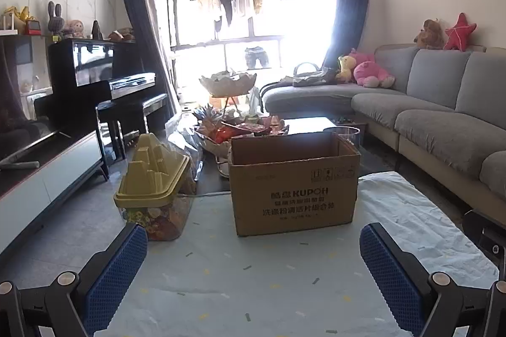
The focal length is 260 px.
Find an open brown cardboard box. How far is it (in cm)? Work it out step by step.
Location: (293, 188)
Opposite edges: (230, 188), (358, 178)
Span in the image = sqrt((358 - 230)**2 + (188 - 178)**2) = 128 px
Actual span ~ 23.1 cm
Distance from the camera = focal length * actual span / span in the image = 260 * 23.1 / 128 = 46.9 cm
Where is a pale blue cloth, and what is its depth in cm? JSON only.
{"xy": [256, 285], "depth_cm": 35.9}
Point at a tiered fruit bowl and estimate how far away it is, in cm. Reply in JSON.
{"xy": [227, 83], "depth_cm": 76.1}
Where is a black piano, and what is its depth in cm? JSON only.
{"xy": [101, 83], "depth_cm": 152.2}
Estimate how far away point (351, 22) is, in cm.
265.5
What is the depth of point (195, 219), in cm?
53.9
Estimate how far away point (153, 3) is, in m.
2.492
